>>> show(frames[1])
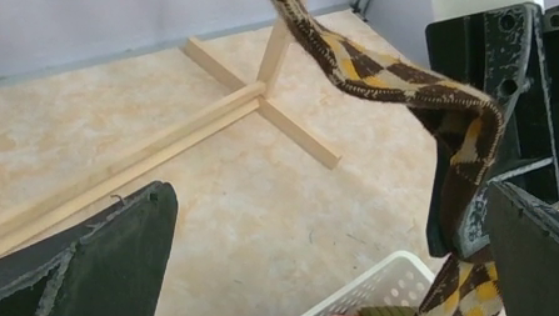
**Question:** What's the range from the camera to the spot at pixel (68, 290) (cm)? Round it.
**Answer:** 9 cm.

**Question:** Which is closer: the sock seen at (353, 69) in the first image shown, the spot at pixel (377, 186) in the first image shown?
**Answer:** The sock seen at (353, 69) in the first image shown.

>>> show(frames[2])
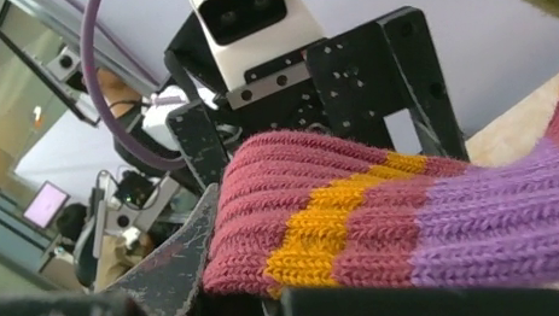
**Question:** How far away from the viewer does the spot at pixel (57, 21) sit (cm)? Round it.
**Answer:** 85 cm.

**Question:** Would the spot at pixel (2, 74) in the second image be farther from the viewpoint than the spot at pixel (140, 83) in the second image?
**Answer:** Yes.

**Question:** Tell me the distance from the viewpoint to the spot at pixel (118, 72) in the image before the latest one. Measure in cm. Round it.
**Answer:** 70 cm.

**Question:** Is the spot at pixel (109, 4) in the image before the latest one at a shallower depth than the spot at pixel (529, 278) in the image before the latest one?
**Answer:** No.

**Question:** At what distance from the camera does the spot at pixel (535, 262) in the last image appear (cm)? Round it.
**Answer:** 7 cm.

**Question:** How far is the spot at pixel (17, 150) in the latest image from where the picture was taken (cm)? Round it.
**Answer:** 409 cm.

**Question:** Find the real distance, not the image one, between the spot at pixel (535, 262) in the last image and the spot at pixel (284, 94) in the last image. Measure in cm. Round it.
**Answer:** 21 cm.

